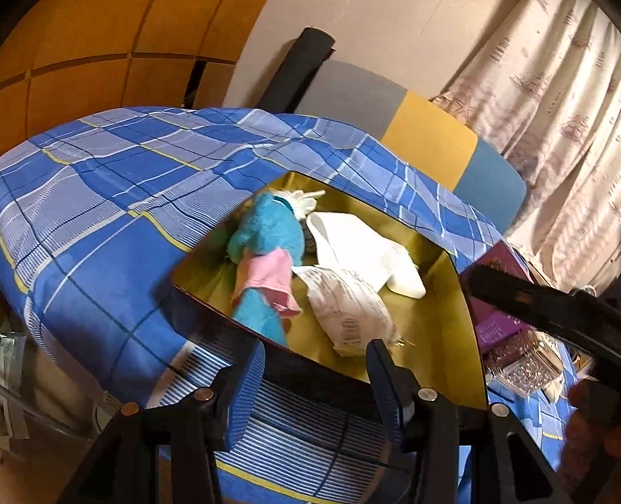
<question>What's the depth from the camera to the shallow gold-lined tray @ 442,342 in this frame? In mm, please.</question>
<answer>around 270 millimetres</answer>
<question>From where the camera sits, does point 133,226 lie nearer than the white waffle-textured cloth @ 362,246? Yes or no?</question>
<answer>yes</answer>
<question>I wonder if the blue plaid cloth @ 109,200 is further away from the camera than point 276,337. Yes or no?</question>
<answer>yes</answer>
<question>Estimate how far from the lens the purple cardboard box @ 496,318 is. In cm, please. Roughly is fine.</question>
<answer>around 23 centimetres</answer>
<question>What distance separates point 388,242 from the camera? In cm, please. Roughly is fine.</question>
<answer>around 34 centimetres</answer>
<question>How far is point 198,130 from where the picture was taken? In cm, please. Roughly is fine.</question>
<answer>around 51 centimetres</answer>
